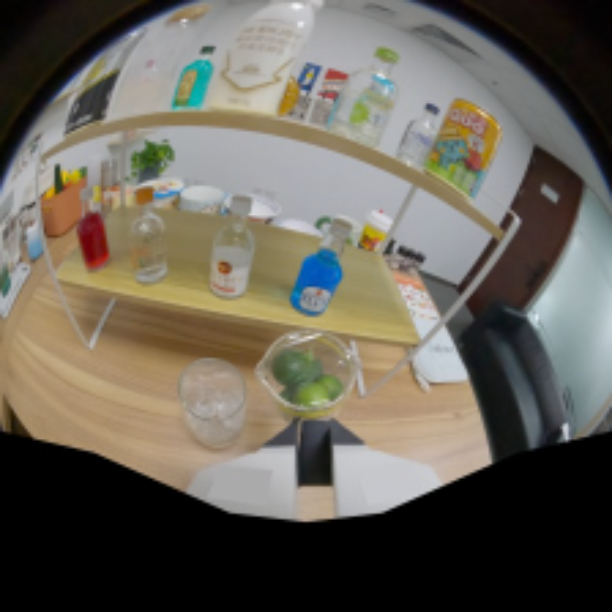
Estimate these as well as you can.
(1) Guess how far the surface at [479, 416] is from the lens. Give it in m. Digits only.
Solution: 0.413
(2) Guess how far the surface at [389, 498] is from the lens. Give it in m. Digits only.
Solution: 0.050
(3) Guess how far the surface at [487, 326] is from the lens. Give it in m. Digits only.
Solution: 1.453
(4) Guess how far the surface at [252, 433] is from the lens. Give it in m. Digits only.
Solution: 0.286
(5) Guess how far the surface at [452, 263] is from the lens. Give it in m. Digits only.
Solution: 2.427
(6) Guess how far the surface at [230, 274] is from the lens. Give it in m. Digits only.
Solution: 0.203
(7) How far is the surface at [487, 326] away from the surface at [252, 433] (m)? Digits only.
Solution: 1.888
